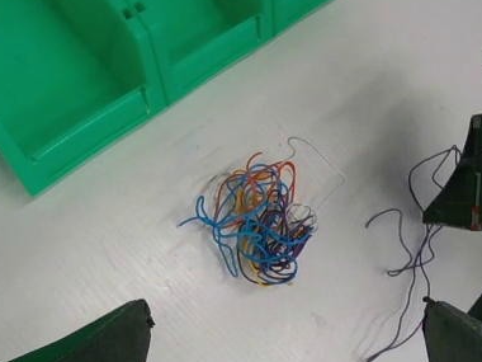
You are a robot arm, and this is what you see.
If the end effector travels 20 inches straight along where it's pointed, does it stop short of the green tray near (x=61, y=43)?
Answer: no
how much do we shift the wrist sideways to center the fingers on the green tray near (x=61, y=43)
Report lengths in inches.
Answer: left by 6.8 inches
